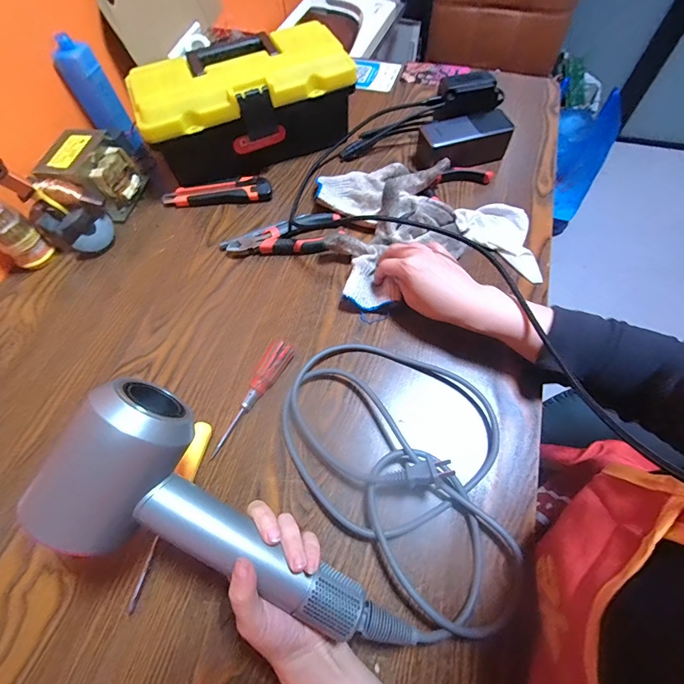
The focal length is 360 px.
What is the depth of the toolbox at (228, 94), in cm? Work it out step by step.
Edges: (139, 132), (357, 76)
Actual size parallel to the image plane ≈ 32.9 cm
Apparent size = √((357 - 139)² + (132 - 76)²) = 225 px
Distance = focal length · actual size / apparent size = 360 · 32.9 / 225 = 52.6 cm
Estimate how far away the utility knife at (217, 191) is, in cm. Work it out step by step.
Edges: (161, 199), (272, 187)
Actual size parallel to the image plane ≈ 16.2 cm
Apparent size = √((272 - 161)² + (199 - 187)²) = 112 px
Distance = focal length · actual size / apparent size = 360 · 16.2 / 112 = 52.1 cm
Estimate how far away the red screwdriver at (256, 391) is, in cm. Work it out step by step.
Edges: (287, 344), (211, 459)
Actual size parallel to the image plane ≈ 14.9 cm
Apparent size = √((287 - 211)² + (459 - 344)²) = 138 px
Distance = focal length · actual size / apparent size = 360 · 14.9 / 138 = 38.9 cm
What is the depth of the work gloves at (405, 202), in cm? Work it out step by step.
Edges: (331, 245), (525, 212)
Actual size parallel to the image plane ≈ 25.5 cm
Apparent size = √((525 - 331)² + (245 - 212)²) = 197 px
Distance = focal length · actual size / apparent size = 360 · 25.5 / 197 = 46.6 cm
